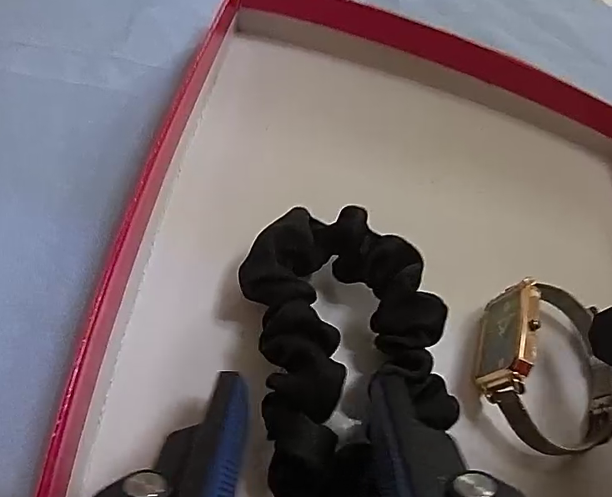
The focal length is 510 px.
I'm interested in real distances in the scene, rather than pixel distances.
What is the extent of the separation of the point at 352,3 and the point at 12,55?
0.468 ft

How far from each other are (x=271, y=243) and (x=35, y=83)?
116 mm

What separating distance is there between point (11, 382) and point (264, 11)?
17.2 cm

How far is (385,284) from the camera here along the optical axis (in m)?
0.148

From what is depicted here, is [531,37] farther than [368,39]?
Yes

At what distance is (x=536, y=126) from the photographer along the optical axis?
0.223 m

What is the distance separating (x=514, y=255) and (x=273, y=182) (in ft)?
0.309

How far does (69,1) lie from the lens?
0.643 feet

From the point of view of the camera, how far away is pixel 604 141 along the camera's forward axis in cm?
22.6

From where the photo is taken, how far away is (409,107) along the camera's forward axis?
208mm

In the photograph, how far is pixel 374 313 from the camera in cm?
15.0

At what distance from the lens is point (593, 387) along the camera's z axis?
0.164m

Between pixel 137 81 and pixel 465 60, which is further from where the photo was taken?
pixel 465 60

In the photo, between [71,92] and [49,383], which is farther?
[71,92]

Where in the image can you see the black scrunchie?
[340,343]

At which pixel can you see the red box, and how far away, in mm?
(132,243), 133 mm

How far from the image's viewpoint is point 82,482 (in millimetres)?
115

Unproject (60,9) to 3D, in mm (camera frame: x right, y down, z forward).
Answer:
(-109, -106, 193)

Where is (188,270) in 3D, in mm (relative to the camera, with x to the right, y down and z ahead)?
(-36, 7, 153)
